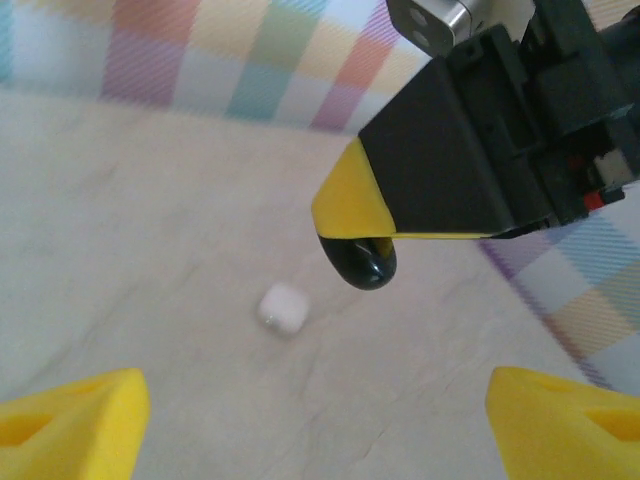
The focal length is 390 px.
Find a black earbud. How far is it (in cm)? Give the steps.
Location: (365, 262)
Opposite edges: (332, 263), (396, 264)
Apparent span = √((396 - 332)² + (264 - 263)²) = 64 px
Physical span ≈ 2.7 cm
Distance from the camera = focal length · physical span / apparent span = 390 · 2.7 / 64 = 16.5 cm
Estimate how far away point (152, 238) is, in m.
0.374
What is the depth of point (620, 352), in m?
0.629
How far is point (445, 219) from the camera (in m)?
0.123
